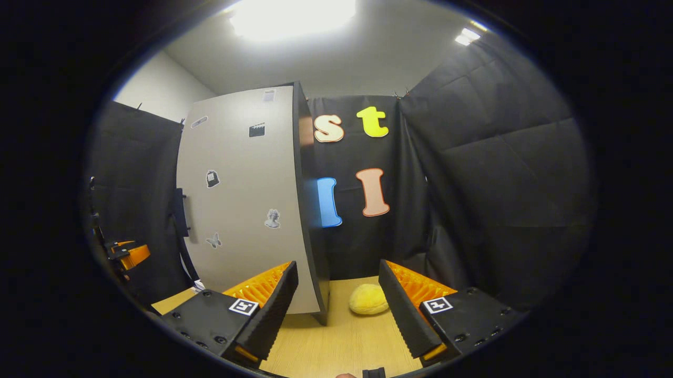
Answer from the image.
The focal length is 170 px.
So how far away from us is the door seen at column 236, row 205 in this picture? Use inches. 13.4
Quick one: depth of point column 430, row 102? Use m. 0.639
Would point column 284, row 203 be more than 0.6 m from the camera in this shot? No.
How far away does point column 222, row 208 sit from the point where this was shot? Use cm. 33.4
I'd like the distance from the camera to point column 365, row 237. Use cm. 88.7
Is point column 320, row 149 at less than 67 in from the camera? Yes.
